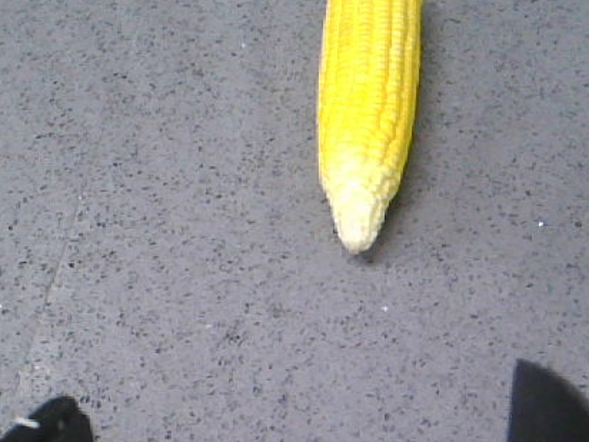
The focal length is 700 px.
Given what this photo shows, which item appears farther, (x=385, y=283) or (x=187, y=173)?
(x=187, y=173)

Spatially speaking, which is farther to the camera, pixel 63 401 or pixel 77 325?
pixel 77 325

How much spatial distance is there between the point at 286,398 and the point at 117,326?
79 millimetres

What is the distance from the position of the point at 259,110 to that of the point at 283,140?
0.025 metres

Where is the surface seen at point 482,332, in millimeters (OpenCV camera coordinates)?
(79, 47, 297)

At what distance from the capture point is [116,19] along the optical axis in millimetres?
420

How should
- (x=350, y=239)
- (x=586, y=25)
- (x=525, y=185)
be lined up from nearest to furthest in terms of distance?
(x=350, y=239), (x=525, y=185), (x=586, y=25)

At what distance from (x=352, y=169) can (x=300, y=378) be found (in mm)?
91

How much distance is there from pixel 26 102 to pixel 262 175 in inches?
5.36

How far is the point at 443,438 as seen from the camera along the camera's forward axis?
0.886ft

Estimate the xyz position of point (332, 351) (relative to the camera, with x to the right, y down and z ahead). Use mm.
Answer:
(16, 54, 292)

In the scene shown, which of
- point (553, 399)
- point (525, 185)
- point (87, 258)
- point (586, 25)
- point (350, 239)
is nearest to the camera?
point (553, 399)

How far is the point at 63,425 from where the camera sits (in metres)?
0.100

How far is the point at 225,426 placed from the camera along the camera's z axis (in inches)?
10.77

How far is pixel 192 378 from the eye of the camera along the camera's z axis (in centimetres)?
28.6

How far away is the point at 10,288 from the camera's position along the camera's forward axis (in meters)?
0.312

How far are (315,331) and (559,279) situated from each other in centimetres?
11.1

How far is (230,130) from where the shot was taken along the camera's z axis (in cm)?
36.7

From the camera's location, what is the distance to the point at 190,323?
30.1 centimetres

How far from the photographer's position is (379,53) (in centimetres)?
33.4

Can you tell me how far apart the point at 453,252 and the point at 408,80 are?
8.3cm

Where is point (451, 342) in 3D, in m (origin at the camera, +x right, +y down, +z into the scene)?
(0.066, 0.051, 0.294)

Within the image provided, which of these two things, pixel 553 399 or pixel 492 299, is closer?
pixel 553 399
